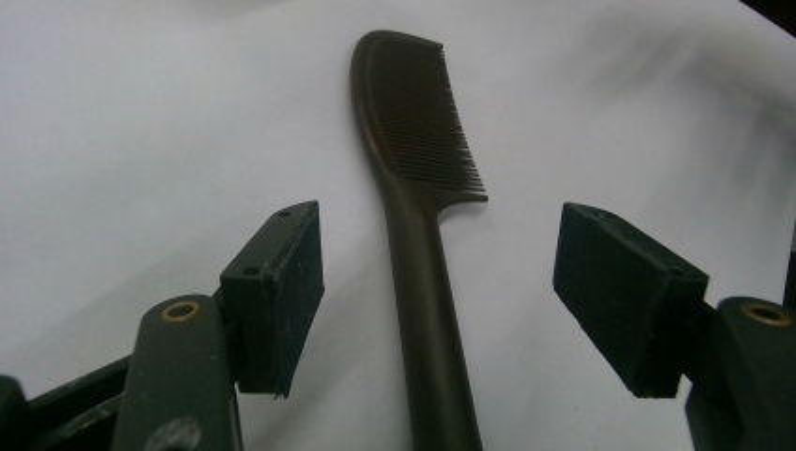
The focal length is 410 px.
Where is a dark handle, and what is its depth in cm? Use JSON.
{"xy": [438, 384], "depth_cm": 11.8}
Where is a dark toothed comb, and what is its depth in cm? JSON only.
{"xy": [404, 108], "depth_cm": 18.5}
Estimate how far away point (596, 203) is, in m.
0.199
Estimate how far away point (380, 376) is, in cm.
13.1
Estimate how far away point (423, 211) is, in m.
0.150
